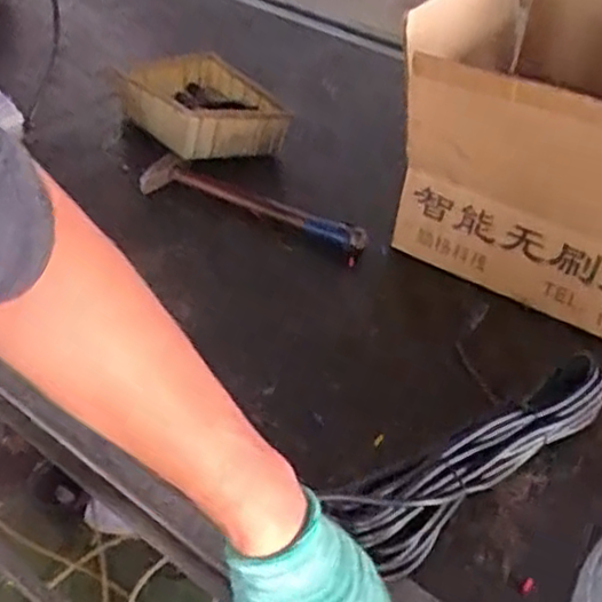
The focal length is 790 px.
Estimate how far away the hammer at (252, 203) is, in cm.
114.6
